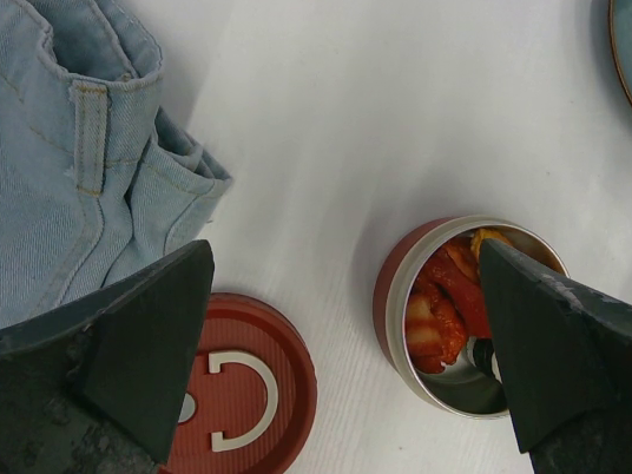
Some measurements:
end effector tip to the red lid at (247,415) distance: 6 in.
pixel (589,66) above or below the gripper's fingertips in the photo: Above.
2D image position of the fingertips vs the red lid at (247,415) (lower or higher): Higher.
